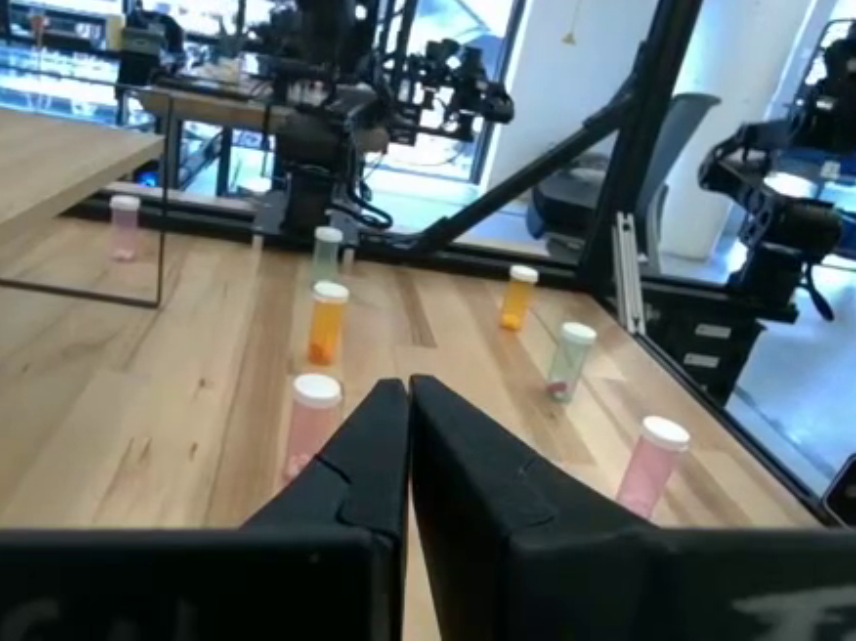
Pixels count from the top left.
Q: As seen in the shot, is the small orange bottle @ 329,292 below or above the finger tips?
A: above
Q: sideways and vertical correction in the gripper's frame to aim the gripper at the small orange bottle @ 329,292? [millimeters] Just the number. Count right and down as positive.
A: (-25, 110)
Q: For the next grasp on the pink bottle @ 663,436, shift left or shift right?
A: right
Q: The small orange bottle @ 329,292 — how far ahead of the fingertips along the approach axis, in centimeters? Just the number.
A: 36.6
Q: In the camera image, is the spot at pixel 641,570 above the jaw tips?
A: no
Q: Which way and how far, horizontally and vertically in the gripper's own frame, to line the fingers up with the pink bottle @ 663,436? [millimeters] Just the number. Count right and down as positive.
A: (174, 147)
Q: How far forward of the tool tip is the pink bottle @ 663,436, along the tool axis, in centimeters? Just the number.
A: 22.1
